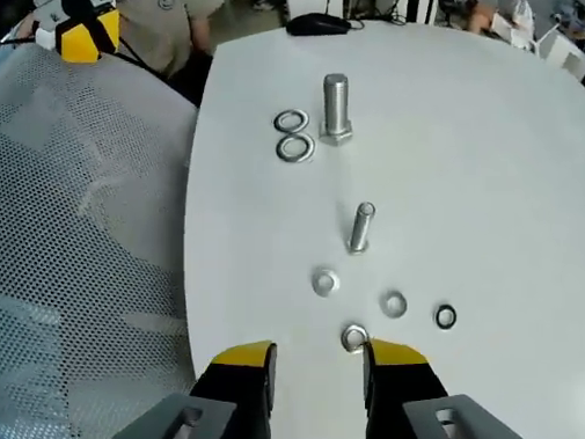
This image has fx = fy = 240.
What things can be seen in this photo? A white table with metal bolts and several ring-shaped pieces of hardware on it, a grey mesh surface, a black computer mouse, and parts of people in the background.
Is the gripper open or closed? The gripper is open, with a gap between its two fingers.
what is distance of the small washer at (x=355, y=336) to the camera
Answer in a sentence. The range from the camera to the small washer at (x=355, y=336) is 14.9 cm.
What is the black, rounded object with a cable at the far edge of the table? It looks like a computer mouse.
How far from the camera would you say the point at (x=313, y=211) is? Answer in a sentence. Looking through the camera, the point at (x=313, y=211) is about 19.4 cm away.
